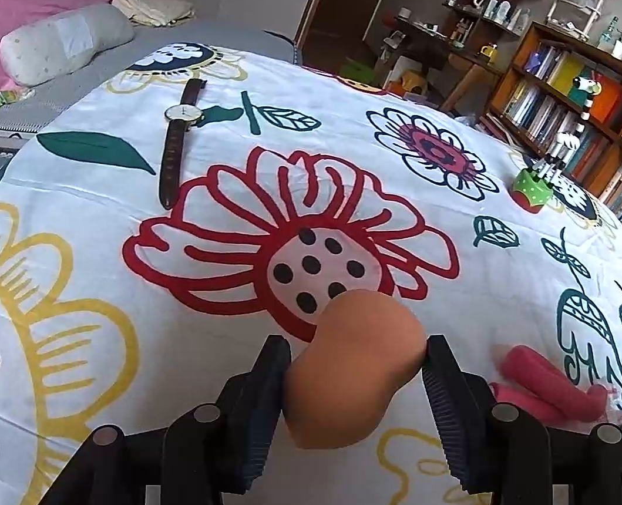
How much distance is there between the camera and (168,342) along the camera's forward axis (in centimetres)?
14.3

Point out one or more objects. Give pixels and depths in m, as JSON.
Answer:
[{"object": "floral cloth", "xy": [63, 248], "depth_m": 0.155}, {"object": "tan sponge", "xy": [357, 365], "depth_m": 0.100}]

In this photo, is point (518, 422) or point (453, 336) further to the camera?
point (453, 336)

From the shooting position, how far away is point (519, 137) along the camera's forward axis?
1353 millimetres

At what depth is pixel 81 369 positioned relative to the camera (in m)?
0.121

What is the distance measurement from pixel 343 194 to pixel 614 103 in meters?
1.358

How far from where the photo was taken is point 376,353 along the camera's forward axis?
0.335ft

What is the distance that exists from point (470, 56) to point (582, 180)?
97.9 cm

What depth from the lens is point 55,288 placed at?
0.140 meters

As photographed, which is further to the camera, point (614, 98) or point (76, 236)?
point (614, 98)

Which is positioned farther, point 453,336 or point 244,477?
point 453,336

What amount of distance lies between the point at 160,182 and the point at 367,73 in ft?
9.411

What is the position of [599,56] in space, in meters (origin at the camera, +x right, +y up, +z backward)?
(1.059, 0.757, -0.885)

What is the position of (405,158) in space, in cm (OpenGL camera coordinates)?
(8.5, 8.6, -31.5)

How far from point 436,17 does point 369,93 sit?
2958 mm

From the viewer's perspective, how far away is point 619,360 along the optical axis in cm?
21.2

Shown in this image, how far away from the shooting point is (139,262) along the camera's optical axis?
16.6 centimetres

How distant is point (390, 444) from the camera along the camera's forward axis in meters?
0.136
